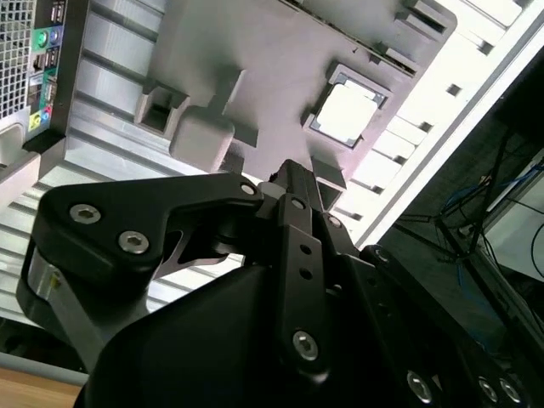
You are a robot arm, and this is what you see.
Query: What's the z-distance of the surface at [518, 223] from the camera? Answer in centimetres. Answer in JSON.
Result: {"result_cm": 123.4}
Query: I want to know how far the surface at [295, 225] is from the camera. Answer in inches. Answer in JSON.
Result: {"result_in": 4.3}
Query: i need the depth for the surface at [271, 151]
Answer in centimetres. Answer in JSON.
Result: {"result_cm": 33.4}
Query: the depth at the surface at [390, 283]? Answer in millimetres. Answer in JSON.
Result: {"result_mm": 110}
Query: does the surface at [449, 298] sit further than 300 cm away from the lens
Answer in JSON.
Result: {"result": false}
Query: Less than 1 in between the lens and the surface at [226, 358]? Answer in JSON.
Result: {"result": false}
